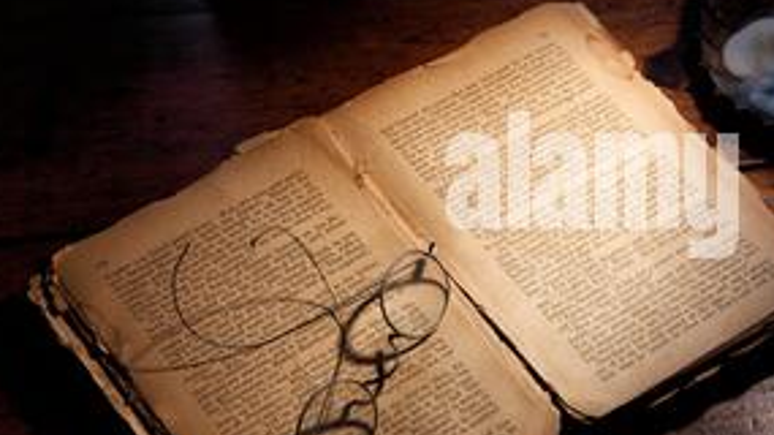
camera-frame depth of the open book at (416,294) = 73.2 cm.
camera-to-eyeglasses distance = 72.0 cm.
